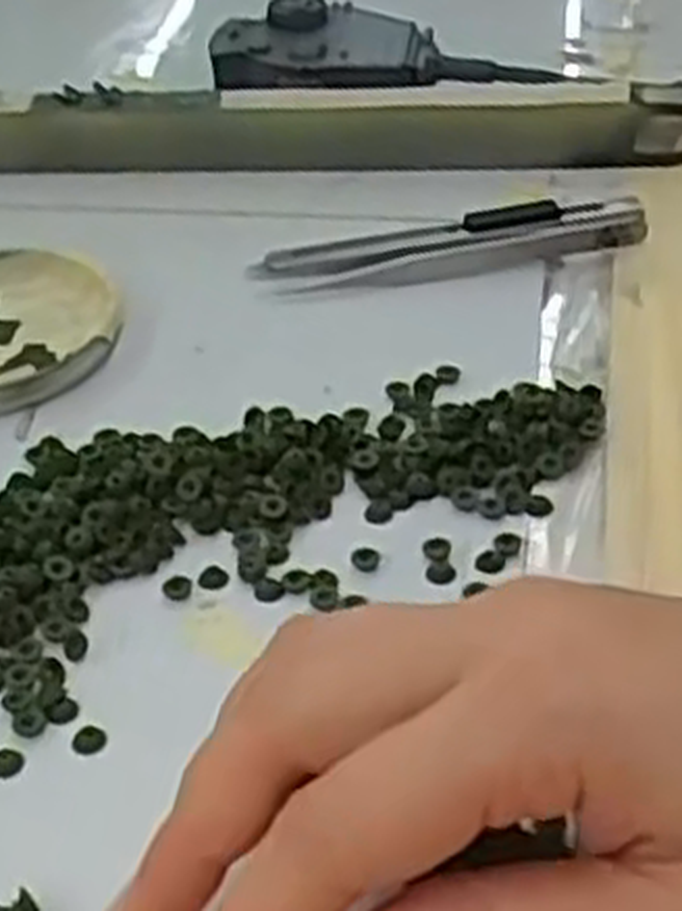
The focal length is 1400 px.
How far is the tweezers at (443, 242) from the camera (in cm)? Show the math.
Edge pixels: (254, 264), (645, 215)
Physical span across the line of sight: about 13.0 cm
Span in pixels = sqrt((645 - 254)^2 + (264 - 215)^2) = 394 px
Distance from the camera = focal length * physical span / span in pixels = 1400 * 13.0 / 394 = 46.2 cm
